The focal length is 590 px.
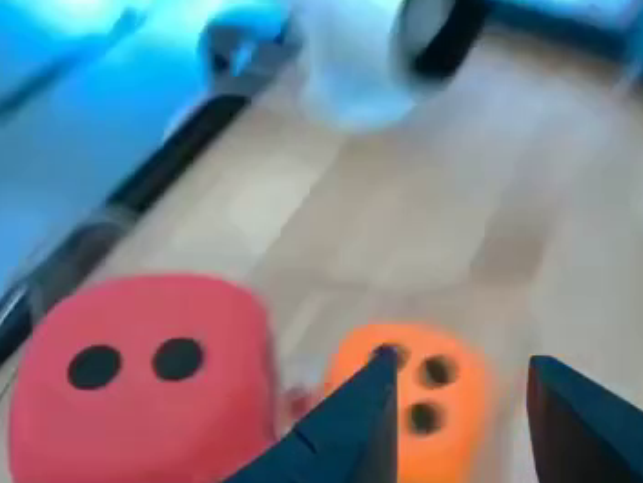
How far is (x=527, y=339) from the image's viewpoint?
0.410m

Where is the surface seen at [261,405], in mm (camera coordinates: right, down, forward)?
(-21, 59, 213)

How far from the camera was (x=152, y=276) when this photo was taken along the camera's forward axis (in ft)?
0.837

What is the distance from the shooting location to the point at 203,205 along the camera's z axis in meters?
0.503

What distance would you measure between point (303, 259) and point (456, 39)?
0.224 meters

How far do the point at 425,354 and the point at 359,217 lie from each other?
198mm

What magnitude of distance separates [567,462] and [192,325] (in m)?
0.176

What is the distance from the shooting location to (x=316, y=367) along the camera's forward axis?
0.404 metres

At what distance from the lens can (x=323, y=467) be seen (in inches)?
2.56

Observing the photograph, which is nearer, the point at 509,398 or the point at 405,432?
the point at 405,432

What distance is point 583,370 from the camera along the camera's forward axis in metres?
0.392

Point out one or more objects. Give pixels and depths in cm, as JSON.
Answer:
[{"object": "red die", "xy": [142, 411], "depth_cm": 20.9}]

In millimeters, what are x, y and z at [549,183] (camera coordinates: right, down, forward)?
(205, -53, 512)

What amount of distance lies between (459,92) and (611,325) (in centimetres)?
29.2

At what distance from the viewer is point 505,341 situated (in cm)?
41.0

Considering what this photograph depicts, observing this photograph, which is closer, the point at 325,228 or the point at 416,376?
the point at 416,376

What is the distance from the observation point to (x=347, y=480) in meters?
0.062

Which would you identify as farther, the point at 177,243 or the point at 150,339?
the point at 177,243
